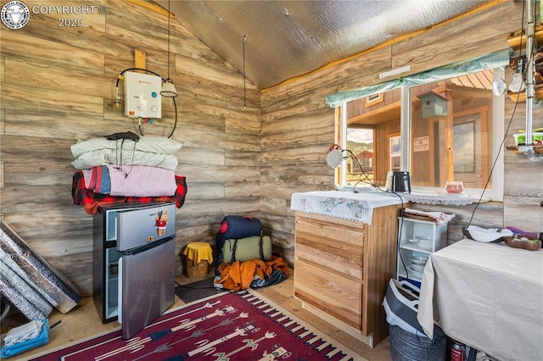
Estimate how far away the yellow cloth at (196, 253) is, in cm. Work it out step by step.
Endpoints: (182, 253), (212, 253)
Actual size ≈ 32.2 cm
Apparent size = 212 - 182 = 30 px
Focal length ≈ 270 px
Distance = focal length * actual size / apparent size = 270 * 32.2 / 30 = 289.8 cm
